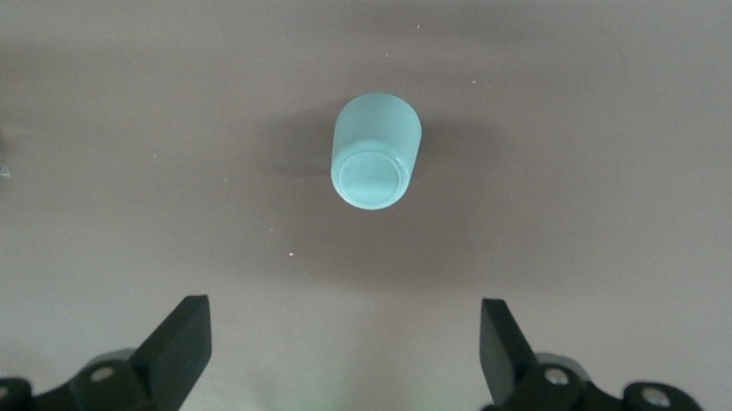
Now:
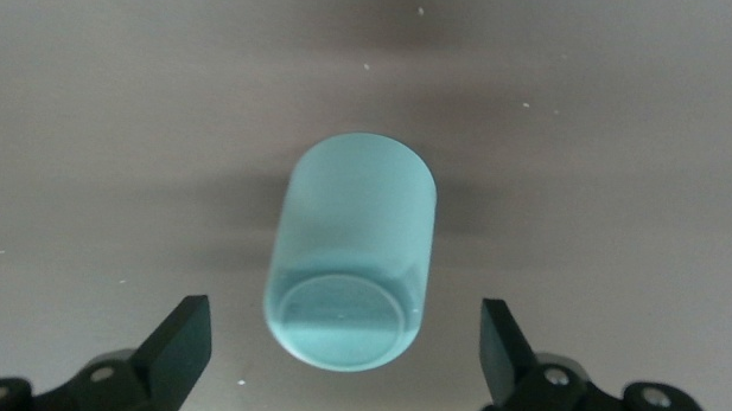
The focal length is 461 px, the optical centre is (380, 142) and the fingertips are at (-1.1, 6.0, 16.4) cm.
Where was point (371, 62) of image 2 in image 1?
[389, 52]
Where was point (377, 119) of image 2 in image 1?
[390, 85]
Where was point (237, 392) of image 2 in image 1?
[288, 261]
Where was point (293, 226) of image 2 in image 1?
[343, 135]
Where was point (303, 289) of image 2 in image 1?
[352, 159]
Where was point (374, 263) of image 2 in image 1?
[388, 149]
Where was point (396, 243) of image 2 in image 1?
[401, 146]
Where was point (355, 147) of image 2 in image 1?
[378, 99]
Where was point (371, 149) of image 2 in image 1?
[386, 101]
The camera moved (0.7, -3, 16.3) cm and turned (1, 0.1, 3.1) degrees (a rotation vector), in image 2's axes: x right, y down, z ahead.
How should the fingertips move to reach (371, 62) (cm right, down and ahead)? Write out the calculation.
Same point in image 1: (389, 52)
Lens distortion: small
Corrected for the turn = (389, 52) rotated by (-1, -0.1, -3.1) degrees = (384, 60)
Parallax in x = 384 - 371 = 13 px
Pixels from centre = 384 - 380 = 4 px
Depth = (focal length × move right - pixels from centre × move ahead) / parallax = (461 × 0.7 - 4 × 16.3) / 13 = (322.7 - 65.2) / 13 = 257.5 / 13 = 19.8 cm
Right of the camera = (x - centre x) × depth / focal length = (371 - 380) × 19.8 / 461 = -0.4 cm
Down from the camera = (y - centre y) × depth / focal length = (62 - 142) × 19.8 / 461 = -3.4 cm
Offset = (right, down, depth) - fingertips = (-0.4, -3.4, 19.8) - (-1.1, 6.0, 16.4) = (0.7, -9.4, 3.4) cm
Between the fingers? no
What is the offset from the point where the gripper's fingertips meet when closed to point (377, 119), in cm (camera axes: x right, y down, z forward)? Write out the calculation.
Same point in image 1: (390, 85)
Lens distortion: small
Corrected for the turn = (390, 85) rotated by (-1, -0.1, -3.1) degrees = (386, 93)
Parallax in y = 93 - 119 = -26 px
Pixels from centre = 93 - 142 = -49 px
Depth = (focal length × move down - pixels from centre × move ahead) / parallax = (461 × (-3) - (-49) × 16.3) / (-26) = (-1383 - (-798.7)) / (-26) = -584.3 / (-26) = 22.5 cm
Right of the camera = (x - centre x) × depth / focal length = (377 - 380) × 22.5 / 461 = -0.1 cm
Down from the camera = (y - centre y) × depth / focal length = (119 - 142) × 22.5 / 461 = -1.1 cm
Offset = (right, down, depth) - fingertips = (-0.1, -1.1, 22.5) - (-1.1, 6.0, 16.4) = (1.0, -7.1, 6.1) cm
Between the fingers? no
